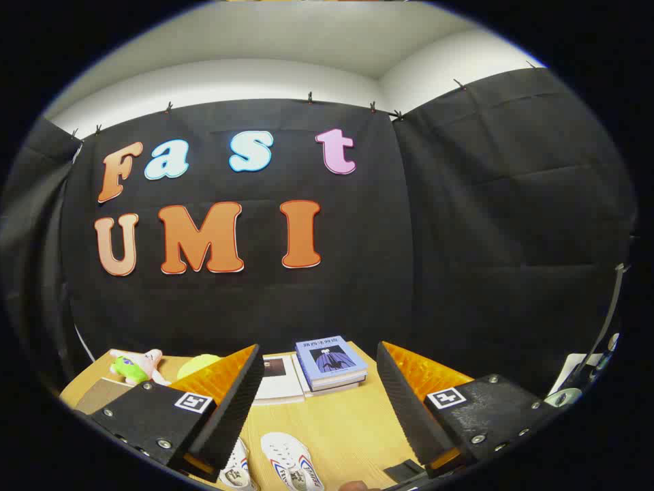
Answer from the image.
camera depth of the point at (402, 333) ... 100.7 cm
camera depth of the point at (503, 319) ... 60.7 cm
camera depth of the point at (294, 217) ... 90.2 cm
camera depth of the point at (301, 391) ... 45.9 cm
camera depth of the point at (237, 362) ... 11.2 cm
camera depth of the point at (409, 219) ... 106.3 cm
